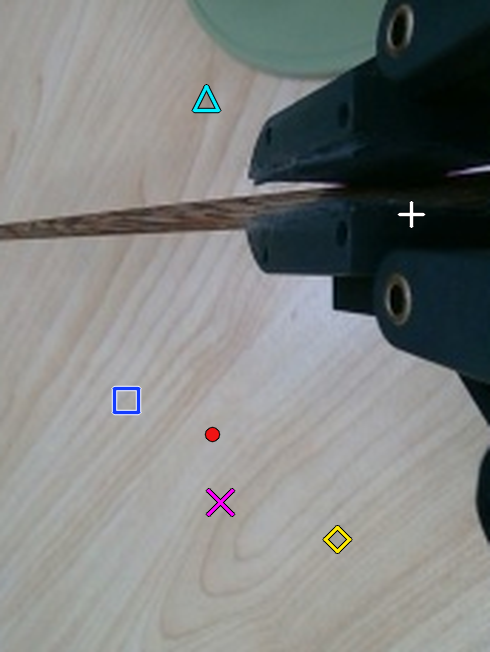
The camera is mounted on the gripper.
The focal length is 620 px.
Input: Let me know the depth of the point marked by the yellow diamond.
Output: 7.2 in
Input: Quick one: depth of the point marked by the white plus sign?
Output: 3.0 in
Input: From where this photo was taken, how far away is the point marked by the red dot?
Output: 8.5 in
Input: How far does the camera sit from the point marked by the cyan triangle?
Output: 8.4 in
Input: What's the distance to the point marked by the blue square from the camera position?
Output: 9.8 in
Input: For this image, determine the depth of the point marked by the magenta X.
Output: 8.4 in
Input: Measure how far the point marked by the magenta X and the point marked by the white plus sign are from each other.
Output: 6.3 in
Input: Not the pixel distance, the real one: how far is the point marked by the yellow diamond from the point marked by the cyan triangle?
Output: 5.9 in
